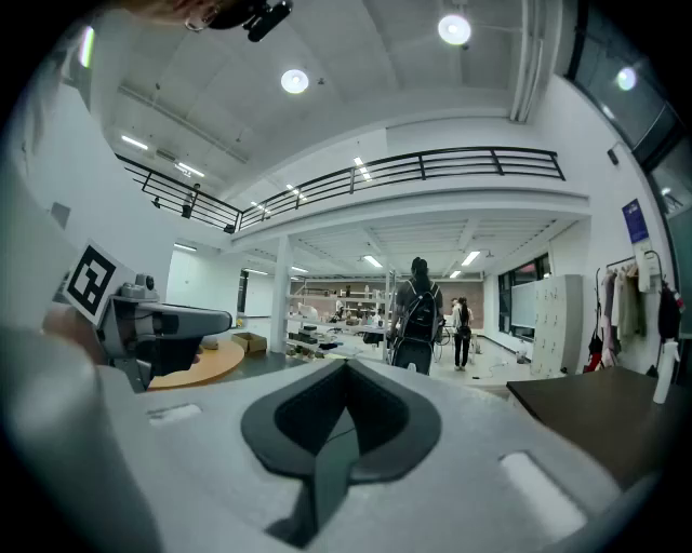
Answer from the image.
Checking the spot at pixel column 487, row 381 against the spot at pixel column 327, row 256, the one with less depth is the spot at pixel column 487, row 381.
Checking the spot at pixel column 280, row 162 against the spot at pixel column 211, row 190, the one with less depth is the spot at pixel column 280, row 162.
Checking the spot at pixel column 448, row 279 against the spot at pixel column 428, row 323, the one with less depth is the spot at pixel column 428, row 323.
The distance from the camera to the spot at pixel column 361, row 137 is 4.02 m.
